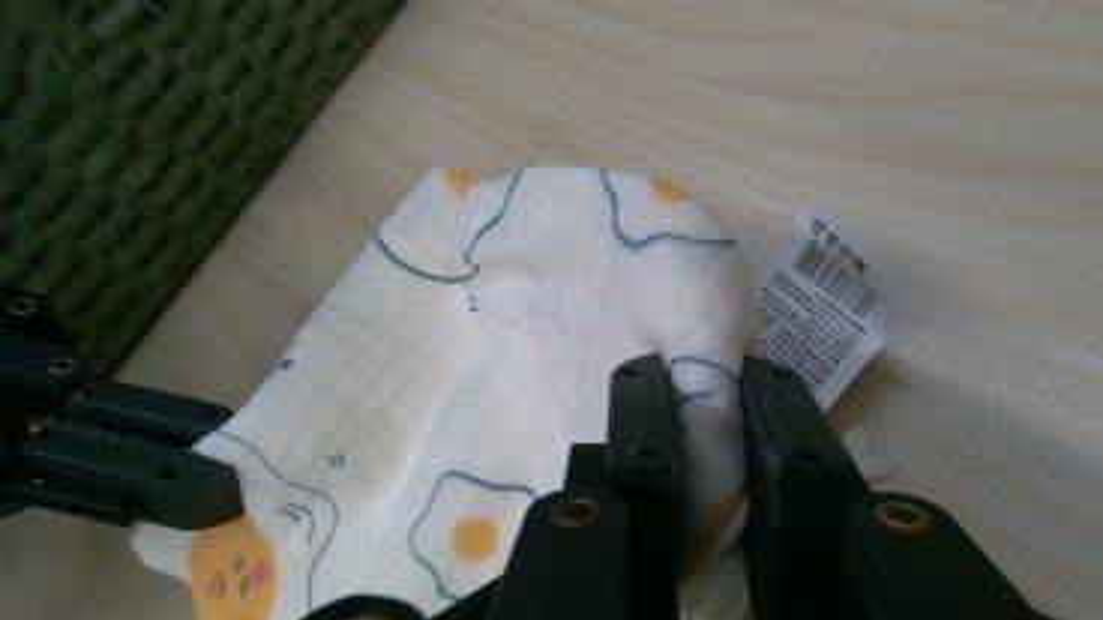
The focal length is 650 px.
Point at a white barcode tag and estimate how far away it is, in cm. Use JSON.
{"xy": [831, 304], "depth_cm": 14.7}
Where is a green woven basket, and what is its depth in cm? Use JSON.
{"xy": [166, 94], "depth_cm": 25.0}
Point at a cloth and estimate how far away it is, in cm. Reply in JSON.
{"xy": [544, 274], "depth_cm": 15.3}
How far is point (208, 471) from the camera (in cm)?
15.2
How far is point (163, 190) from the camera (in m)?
0.26
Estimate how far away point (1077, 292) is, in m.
0.13
